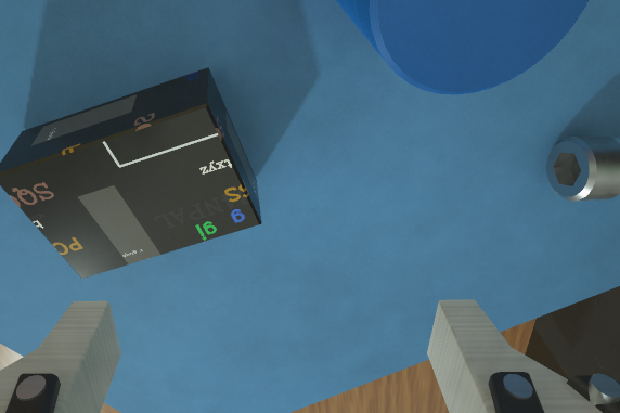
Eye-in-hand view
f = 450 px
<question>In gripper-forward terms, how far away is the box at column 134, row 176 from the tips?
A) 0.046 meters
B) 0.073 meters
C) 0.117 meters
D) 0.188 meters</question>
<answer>A) 0.046 meters</answer>
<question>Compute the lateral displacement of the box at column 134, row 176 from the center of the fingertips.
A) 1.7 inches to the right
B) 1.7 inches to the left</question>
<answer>B) 1.7 inches to the left</answer>
